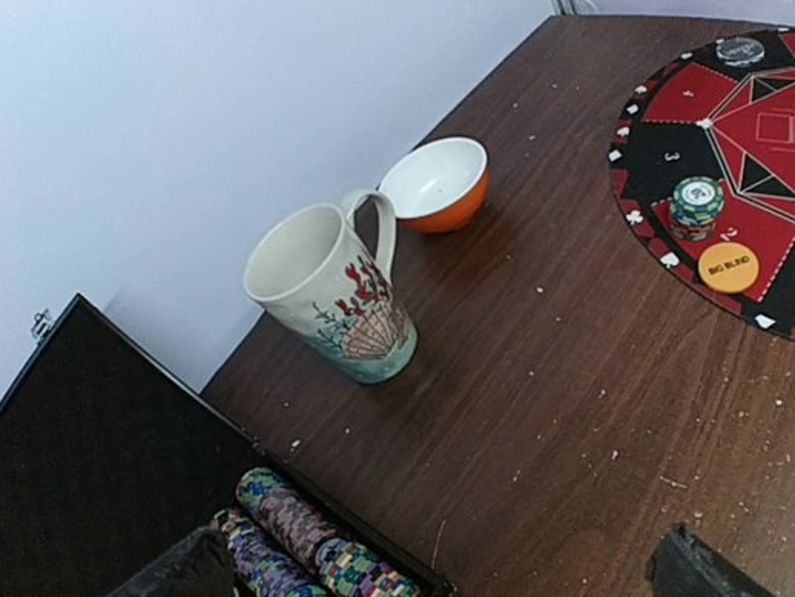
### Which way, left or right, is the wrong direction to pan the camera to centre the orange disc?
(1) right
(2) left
2

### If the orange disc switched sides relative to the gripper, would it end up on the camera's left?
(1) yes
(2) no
1

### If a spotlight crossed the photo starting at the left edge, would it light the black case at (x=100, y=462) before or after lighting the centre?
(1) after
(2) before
2

